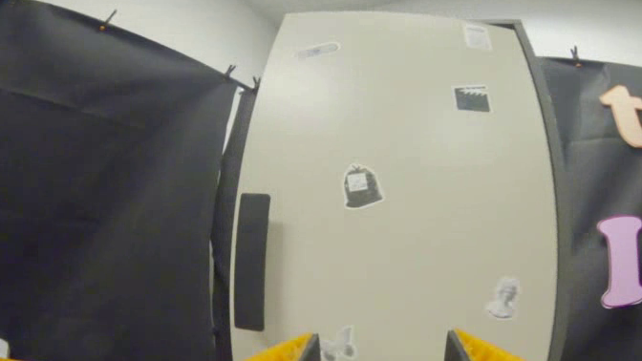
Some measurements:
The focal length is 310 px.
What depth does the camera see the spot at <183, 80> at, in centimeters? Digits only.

118

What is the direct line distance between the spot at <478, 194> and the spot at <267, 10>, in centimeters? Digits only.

230

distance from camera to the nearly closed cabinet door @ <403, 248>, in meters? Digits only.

0.32

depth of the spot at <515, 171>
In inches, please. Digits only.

12

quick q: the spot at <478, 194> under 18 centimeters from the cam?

no

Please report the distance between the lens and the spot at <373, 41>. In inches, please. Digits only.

17

